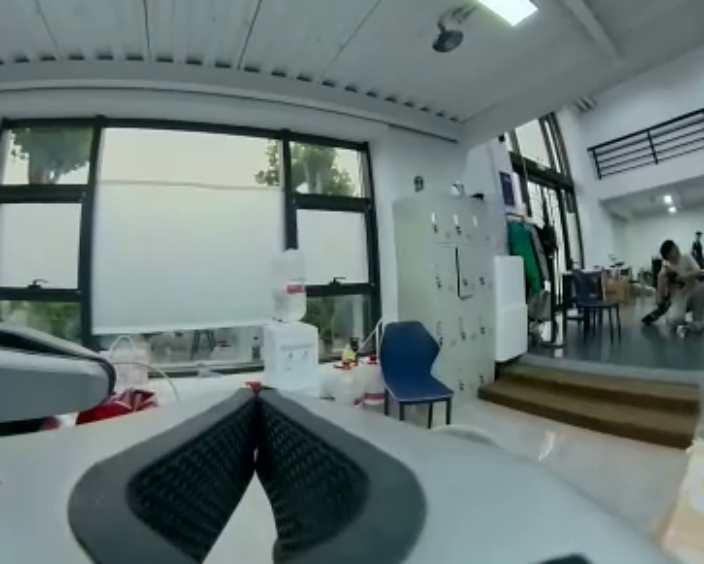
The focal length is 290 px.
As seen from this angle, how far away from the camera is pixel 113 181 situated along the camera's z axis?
67.83 inches

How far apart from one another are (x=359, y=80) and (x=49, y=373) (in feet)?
9.509

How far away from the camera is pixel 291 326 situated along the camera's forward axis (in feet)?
6.254

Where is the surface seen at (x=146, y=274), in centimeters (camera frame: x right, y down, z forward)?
(-156.5, -2.5, 189.8)

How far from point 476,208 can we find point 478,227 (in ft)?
0.614

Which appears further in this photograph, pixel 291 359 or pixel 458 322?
pixel 458 322

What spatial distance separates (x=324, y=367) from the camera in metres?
2.452

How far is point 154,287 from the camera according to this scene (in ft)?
6.352

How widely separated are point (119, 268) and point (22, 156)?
133.0cm

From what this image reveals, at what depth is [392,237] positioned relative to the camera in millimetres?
2837

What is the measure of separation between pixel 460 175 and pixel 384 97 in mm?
1337

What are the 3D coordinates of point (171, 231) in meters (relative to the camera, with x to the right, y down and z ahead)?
(-1.415, -0.384, 2.004)

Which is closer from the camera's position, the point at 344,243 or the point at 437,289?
the point at 437,289

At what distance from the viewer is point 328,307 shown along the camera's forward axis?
2812 millimetres

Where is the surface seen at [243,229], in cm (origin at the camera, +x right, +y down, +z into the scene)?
(-90.5, -43.8, 233.5)

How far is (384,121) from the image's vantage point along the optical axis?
2734 mm

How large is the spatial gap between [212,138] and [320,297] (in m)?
1.779

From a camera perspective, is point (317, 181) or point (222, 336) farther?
point (317, 181)

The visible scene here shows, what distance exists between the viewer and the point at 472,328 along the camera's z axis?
8.882 feet

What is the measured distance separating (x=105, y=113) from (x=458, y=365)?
3675 mm

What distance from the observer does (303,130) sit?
2.581m
